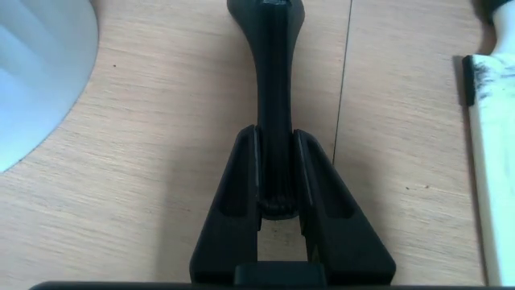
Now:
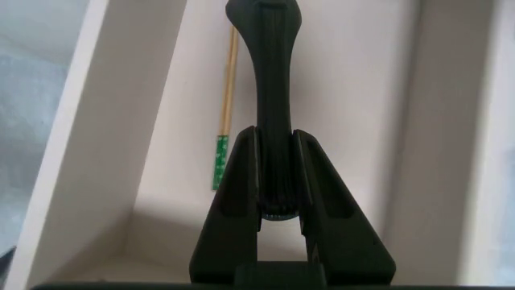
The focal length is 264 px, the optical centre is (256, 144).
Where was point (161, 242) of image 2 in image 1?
out of view
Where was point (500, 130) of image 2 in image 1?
out of view
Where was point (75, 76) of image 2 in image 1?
out of view
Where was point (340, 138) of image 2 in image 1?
out of view
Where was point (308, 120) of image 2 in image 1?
out of view
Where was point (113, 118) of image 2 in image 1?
out of view
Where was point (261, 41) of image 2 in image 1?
moved
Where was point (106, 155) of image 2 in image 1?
out of view
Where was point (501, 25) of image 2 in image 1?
out of view
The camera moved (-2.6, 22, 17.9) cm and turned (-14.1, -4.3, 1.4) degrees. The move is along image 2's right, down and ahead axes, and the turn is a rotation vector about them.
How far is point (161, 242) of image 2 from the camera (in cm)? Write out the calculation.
Match in image 1: out of view, so can't triangulate
Estimated depth ≈ 33.6 cm
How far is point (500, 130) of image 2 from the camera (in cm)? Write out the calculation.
Match in image 1: out of view, so can't triangulate
Estimated depth ≈ 19.6 cm
